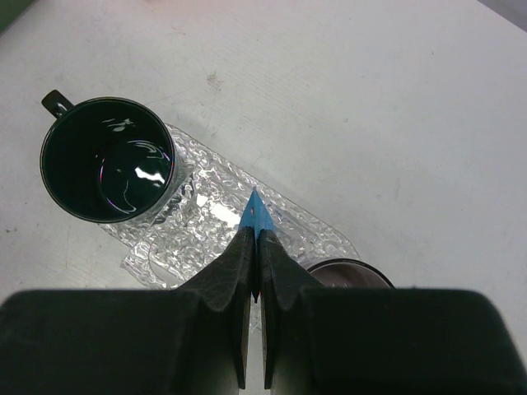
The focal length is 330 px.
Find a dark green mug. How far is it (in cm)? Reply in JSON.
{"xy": [109, 160], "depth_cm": 29.1}
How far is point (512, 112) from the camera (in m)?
0.36
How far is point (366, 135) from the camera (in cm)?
33.5
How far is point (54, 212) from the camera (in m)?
0.29
